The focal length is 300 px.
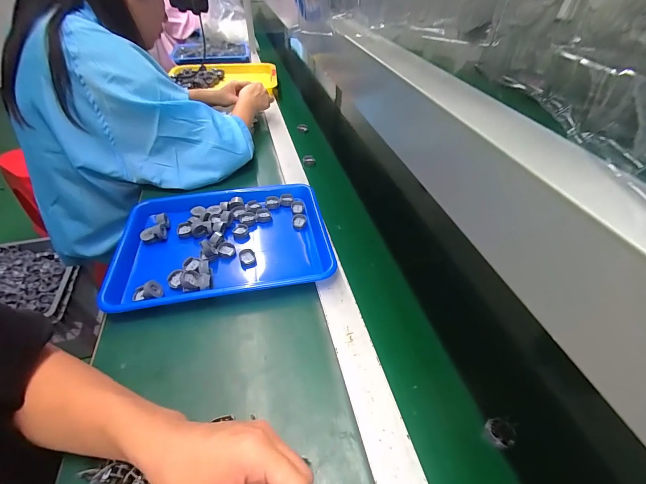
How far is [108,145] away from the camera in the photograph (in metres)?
0.58

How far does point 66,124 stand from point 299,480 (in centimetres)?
69.0

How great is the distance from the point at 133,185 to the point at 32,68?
234 millimetres

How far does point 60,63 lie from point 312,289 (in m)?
0.58

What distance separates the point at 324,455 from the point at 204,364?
0.17 meters

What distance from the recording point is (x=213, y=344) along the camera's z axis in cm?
39.4

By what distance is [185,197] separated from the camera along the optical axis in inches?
22.70

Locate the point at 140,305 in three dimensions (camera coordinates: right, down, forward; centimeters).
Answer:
(-24.5, 8.5, 40.5)

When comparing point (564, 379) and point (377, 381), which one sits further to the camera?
point (564, 379)

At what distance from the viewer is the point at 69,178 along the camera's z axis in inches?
24.17

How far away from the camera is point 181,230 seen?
1.744 ft

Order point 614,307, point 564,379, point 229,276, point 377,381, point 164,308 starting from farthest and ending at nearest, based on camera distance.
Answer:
point 564,379, point 229,276, point 164,308, point 377,381, point 614,307

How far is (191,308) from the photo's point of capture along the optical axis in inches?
16.98

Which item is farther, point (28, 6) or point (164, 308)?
point (28, 6)

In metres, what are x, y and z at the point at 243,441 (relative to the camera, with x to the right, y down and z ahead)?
(-0.056, 0.141, 0.212)

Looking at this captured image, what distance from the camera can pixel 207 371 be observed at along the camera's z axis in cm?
36.4

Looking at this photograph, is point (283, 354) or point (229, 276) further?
point (229, 276)

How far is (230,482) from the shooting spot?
201 mm

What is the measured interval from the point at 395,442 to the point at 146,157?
64.6 centimetres

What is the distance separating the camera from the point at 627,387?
121 millimetres

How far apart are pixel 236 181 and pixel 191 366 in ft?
1.38

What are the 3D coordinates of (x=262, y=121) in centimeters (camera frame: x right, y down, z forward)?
(-17.8, -35.7, 89.7)

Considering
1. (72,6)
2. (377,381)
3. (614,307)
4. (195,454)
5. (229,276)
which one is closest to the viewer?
(614,307)
